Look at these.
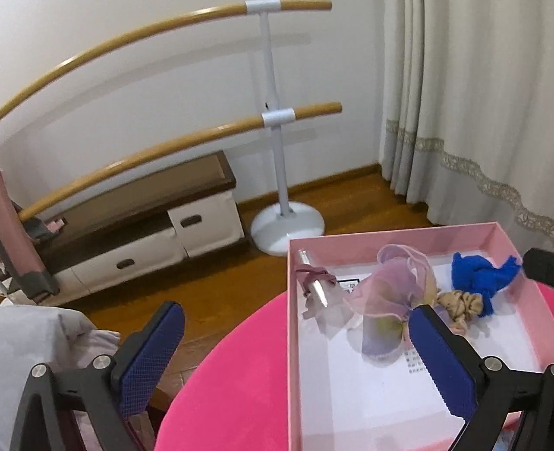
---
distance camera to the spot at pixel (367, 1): 96 cm
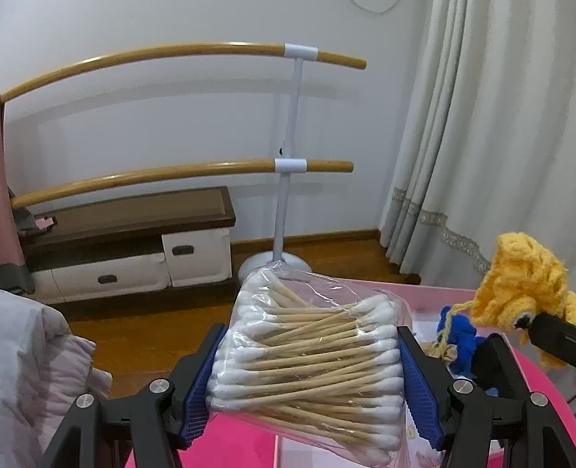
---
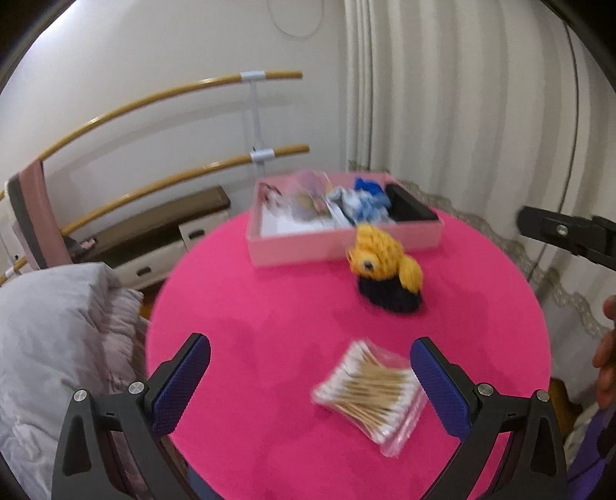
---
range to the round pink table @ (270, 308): 34 cm
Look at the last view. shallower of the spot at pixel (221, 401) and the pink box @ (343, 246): the spot at pixel (221, 401)
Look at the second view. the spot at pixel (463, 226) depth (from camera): 115 cm
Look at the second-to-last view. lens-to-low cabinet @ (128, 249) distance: 113 cm
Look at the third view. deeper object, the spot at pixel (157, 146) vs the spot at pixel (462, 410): the spot at pixel (157, 146)
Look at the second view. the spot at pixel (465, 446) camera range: 4 cm
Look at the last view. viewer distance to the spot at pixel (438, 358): 9 cm
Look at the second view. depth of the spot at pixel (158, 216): 115 cm
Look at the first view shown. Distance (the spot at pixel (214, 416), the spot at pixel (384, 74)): 151 cm
